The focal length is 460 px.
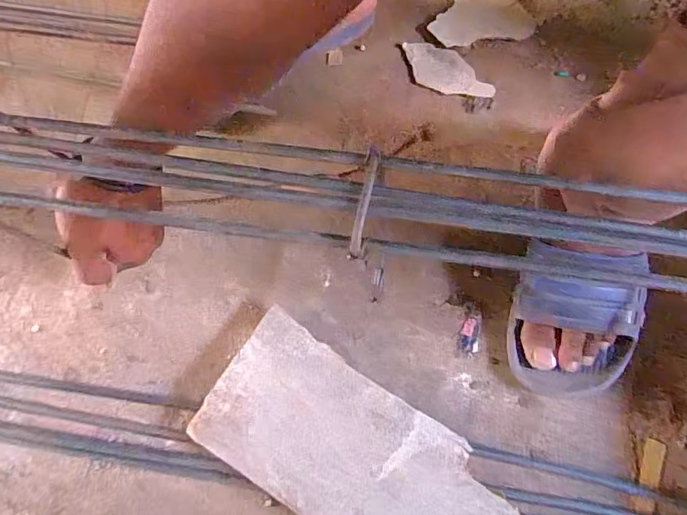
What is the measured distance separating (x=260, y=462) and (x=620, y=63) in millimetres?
557

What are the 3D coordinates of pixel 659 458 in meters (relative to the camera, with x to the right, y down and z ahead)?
(0.263, 0.167, 0.374)

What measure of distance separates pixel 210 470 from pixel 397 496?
15.6 centimetres

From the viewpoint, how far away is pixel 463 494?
14.08 inches

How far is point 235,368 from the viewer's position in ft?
1.325

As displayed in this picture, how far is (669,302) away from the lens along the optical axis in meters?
0.459

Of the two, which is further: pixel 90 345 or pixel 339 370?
pixel 90 345

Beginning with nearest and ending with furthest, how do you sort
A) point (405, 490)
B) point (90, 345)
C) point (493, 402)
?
point (405, 490)
point (493, 402)
point (90, 345)

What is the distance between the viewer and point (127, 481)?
415mm

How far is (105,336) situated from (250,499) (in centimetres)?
19.3

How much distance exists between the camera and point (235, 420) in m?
0.392

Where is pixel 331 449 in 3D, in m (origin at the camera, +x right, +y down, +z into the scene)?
(-0.006, 0.147, 0.379)

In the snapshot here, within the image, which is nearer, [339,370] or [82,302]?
[339,370]

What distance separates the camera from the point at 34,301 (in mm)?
474

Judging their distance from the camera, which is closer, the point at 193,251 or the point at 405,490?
the point at 405,490

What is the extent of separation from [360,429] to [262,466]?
0.255 feet

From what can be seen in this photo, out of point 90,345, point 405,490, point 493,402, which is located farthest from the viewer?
point 90,345

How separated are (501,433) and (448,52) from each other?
0.398 meters

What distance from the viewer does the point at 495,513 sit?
1.156 feet

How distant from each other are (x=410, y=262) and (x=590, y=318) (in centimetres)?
16.2

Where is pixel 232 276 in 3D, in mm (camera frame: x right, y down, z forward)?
(-102, 16, 458)

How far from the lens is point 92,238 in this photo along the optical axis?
0.358 metres

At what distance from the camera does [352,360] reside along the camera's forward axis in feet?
1.371
